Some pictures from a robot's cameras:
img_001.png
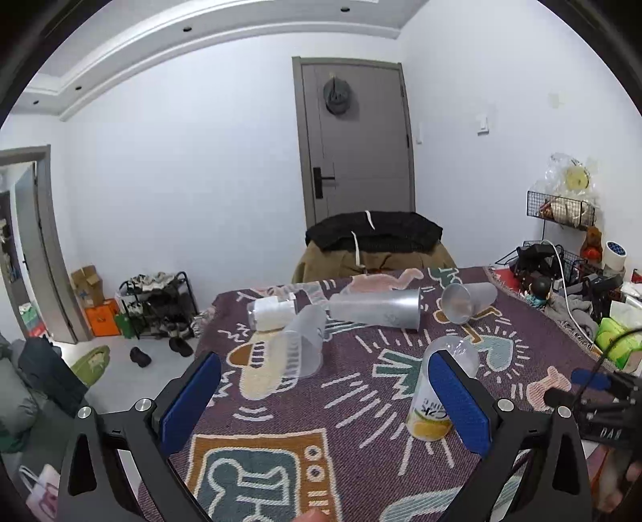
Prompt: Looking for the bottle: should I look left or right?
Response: right

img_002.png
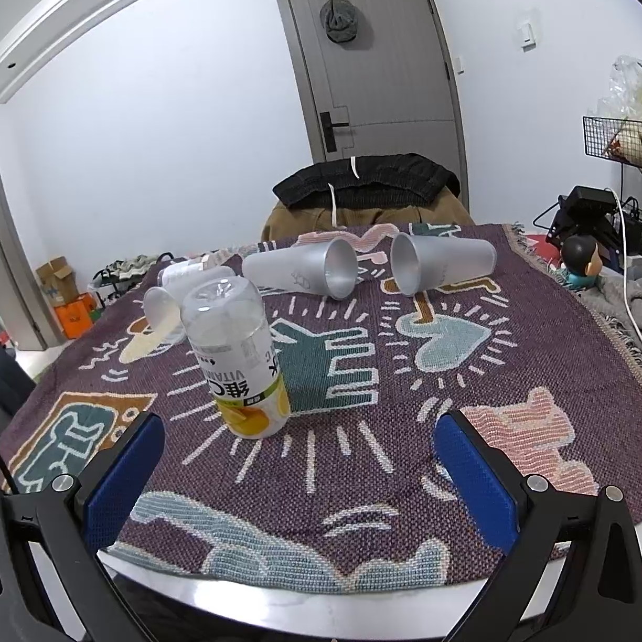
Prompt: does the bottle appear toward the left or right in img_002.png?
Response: left

